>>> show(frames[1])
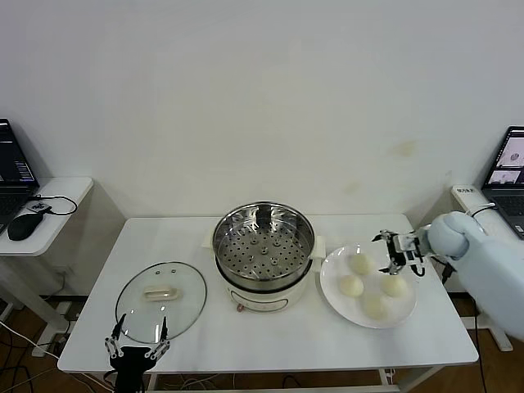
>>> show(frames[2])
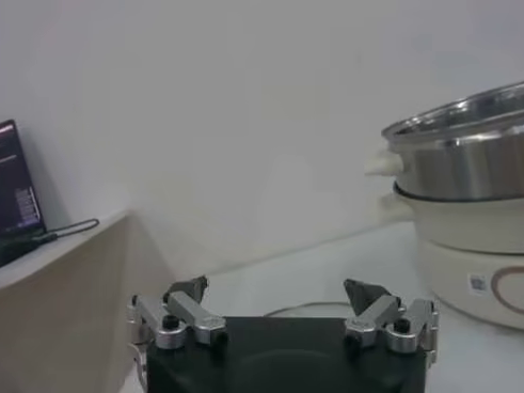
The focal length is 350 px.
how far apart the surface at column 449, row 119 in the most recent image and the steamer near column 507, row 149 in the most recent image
The distance is about 9.6 inches.
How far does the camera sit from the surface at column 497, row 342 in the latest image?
Estimated at 14.1 inches.
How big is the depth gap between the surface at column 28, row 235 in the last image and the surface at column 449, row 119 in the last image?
By about 9.9 inches.
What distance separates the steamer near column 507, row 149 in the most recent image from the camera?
Close to 11.4 inches.
